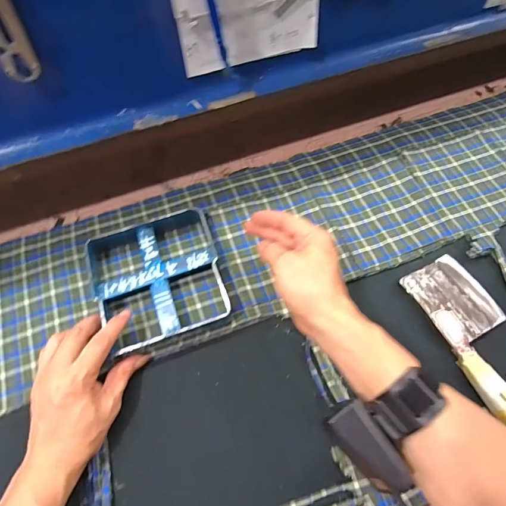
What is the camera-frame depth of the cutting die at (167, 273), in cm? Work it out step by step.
Edge pixels: (93, 295), (218, 256)
Actual size parallel to the image plane ≈ 15.6 cm
Apparent size = √((218 − 93)² + (295 − 256)²) = 131 px
Focal length ≈ 350 px
Distance = focal length × actual size / apparent size = 350 × 15.6 / 131 = 41.7 cm
